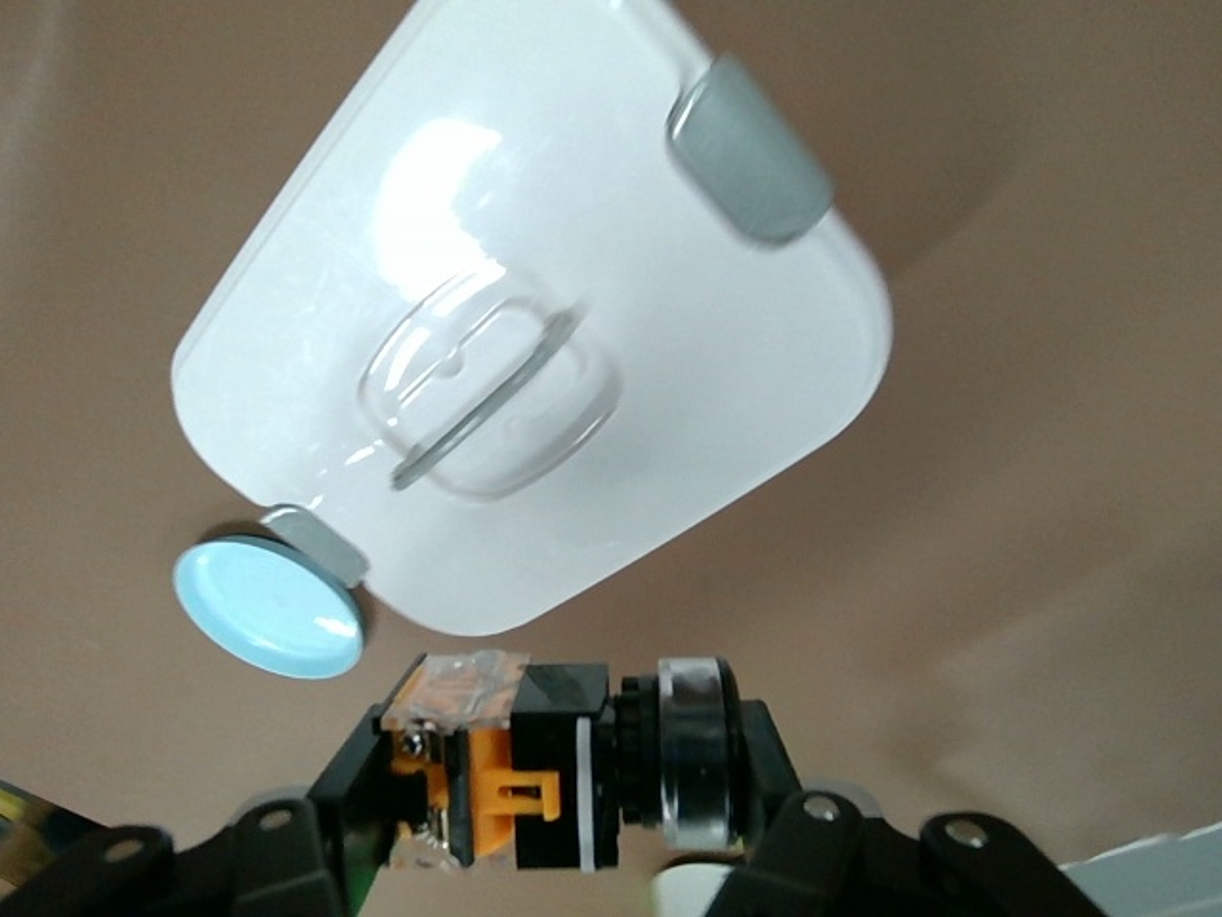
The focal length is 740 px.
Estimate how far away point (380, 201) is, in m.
0.296
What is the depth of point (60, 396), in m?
0.608
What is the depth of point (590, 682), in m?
0.138
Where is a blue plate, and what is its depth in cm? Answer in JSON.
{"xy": [252, 591], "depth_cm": 71.4}
